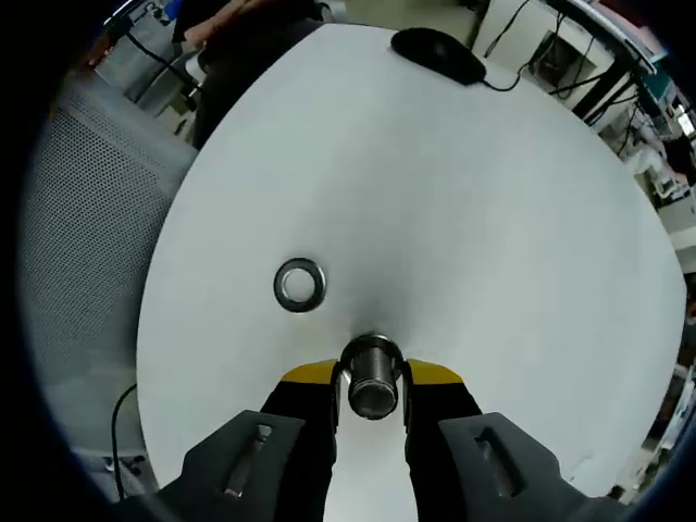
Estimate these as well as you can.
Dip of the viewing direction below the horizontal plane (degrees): 80
